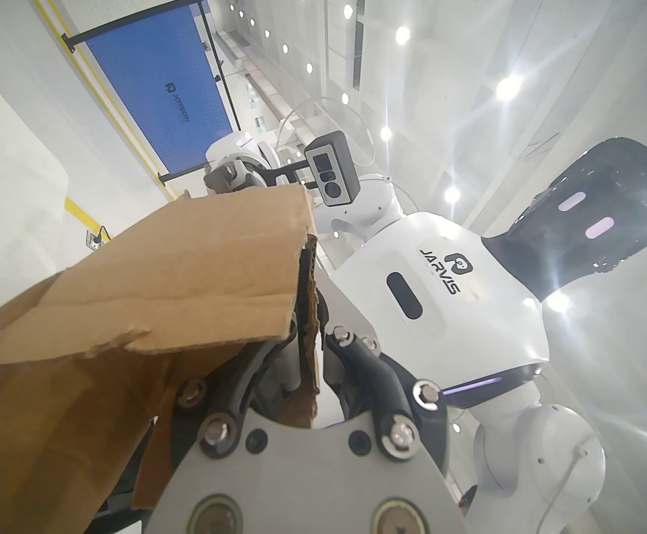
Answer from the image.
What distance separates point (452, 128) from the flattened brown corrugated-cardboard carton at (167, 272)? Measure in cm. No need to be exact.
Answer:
510
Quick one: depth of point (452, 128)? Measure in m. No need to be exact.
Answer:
3.88
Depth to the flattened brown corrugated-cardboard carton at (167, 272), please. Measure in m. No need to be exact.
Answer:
0.07
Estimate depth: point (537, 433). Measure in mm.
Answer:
258
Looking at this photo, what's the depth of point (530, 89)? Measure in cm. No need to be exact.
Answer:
277
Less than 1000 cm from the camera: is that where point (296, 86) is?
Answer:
yes
